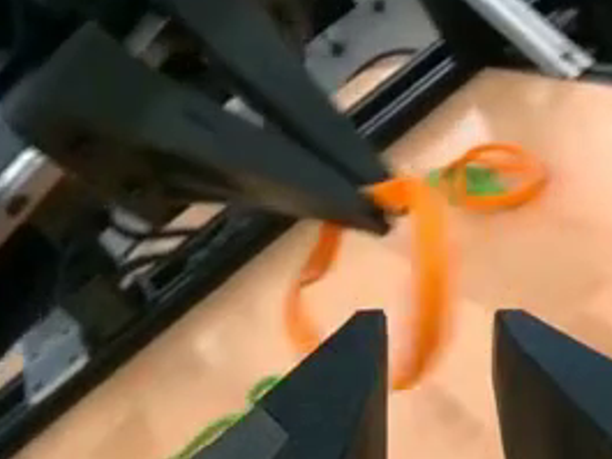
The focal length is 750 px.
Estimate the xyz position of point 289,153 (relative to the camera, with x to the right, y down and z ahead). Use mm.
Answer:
(-3, -16, 159)

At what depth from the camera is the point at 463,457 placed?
32.6cm

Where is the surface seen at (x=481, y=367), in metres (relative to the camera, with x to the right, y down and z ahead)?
(0.087, 0.068, 0.361)

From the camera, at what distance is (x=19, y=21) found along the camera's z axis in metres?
0.177

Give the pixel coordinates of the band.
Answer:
(416, 261)

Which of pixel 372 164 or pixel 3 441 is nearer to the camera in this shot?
pixel 372 164

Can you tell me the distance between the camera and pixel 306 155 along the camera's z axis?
6.26 inches

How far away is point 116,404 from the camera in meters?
0.535

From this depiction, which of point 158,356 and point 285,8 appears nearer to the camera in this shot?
point 285,8

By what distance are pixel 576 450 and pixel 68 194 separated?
0.528 ft

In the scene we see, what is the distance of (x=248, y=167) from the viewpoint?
0.526 feet

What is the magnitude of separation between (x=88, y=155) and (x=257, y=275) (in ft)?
1.275

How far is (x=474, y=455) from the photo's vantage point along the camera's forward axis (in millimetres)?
323

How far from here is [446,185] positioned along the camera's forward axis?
50.0 centimetres

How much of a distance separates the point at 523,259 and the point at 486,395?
0.299 ft

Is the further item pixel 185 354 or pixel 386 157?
pixel 386 157

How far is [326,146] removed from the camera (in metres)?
0.157

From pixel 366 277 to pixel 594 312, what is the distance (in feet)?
0.549
